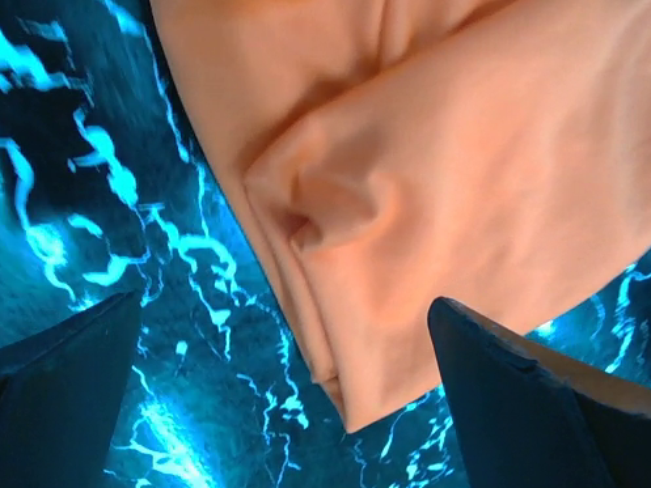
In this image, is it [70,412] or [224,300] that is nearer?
[70,412]

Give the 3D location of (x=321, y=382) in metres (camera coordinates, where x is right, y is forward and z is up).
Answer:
(-0.002, 0.235, -0.064)

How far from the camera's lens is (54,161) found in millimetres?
159

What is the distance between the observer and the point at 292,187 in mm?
179

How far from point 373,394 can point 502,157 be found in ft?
0.38

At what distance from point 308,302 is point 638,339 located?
11.19 inches

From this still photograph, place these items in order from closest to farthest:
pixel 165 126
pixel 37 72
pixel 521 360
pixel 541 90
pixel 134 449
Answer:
pixel 521 360
pixel 37 72
pixel 165 126
pixel 541 90
pixel 134 449

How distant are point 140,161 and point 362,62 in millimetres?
82

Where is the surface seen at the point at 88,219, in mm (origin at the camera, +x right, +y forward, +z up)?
(-82, 171, 9)

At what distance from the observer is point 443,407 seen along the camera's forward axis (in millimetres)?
312

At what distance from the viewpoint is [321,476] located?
0.966 ft

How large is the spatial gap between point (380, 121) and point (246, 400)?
0.15 meters

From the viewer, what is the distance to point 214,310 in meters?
0.21

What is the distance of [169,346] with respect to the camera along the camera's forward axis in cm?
21.0

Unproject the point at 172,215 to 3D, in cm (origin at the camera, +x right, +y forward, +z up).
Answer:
(-5.6, 18.4, 1.1)

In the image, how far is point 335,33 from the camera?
158 mm

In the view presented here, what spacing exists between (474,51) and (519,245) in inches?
3.46

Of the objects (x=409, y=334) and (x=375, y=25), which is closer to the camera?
(x=375, y=25)

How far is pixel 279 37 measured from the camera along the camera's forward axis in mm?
153

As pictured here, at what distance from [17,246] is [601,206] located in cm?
23.5

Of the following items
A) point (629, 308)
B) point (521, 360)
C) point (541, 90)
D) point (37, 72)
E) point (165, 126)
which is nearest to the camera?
point (521, 360)

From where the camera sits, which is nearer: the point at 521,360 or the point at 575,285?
the point at 521,360

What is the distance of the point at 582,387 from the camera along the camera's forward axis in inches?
3.29
